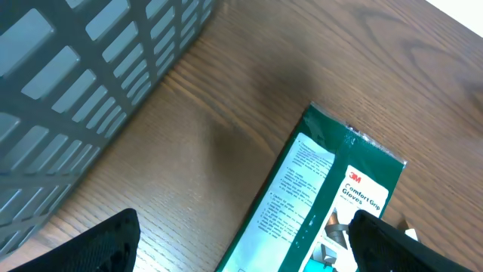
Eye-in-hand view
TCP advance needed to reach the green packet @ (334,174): 6.4 inches
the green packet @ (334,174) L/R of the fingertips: right
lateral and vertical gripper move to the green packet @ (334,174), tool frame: right by 4.2 inches; down by 3.6 inches
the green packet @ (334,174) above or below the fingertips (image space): above
